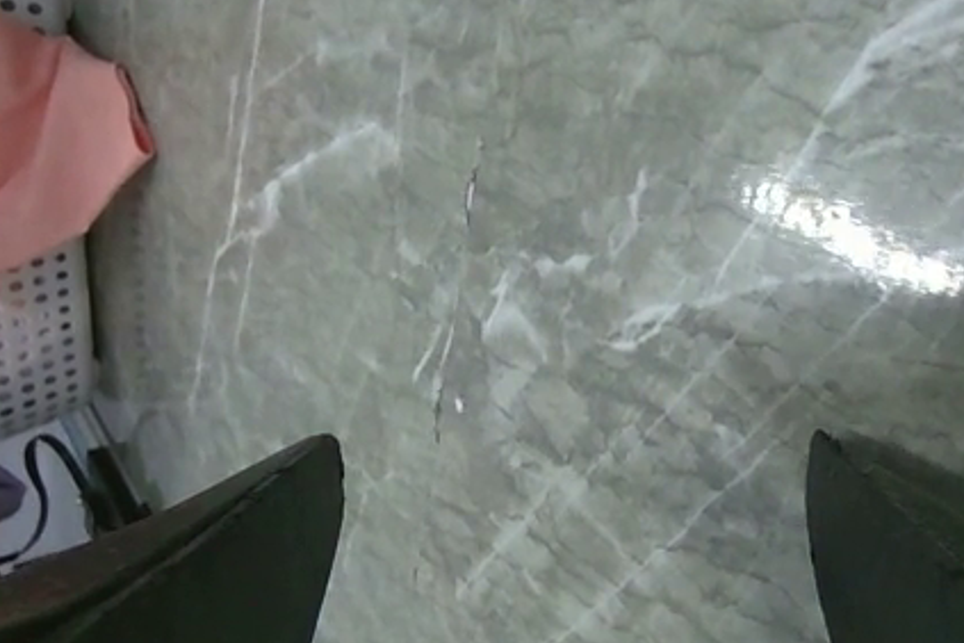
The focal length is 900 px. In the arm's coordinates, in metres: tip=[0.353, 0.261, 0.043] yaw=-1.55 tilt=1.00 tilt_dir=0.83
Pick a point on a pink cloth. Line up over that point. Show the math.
Pink cloth: pixel (1, 135)
Spot straight below the gripper: (704, 416)
Gap right in the picture ≈ -0.394 m
Gap up in the picture ≈ 0.049 m
Picture right, in the arm's axes = (cos(yaw), sin(yaw)) = (cos(-1.55), sin(-1.55)) = (0.021, -1.000)
Picture up, in the arm's axes = (-sin(yaw), cos(yaw)) = (1.000, 0.021)
Move = gap right · picture right + gap up · picture up = -0.394 · (0.021, -1.000) + 0.049 · (1.000, 0.021) = (0.041, 0.395) m
Goal = tip + move = (0.353, 0.261) + (0.041, 0.395) = (0.394, 0.656) m
Distance to move = √(0.041² + 0.395²) = 0.397 m
Already lined up (within 0.02 m)? 0.397 ≥ 0.02, so no
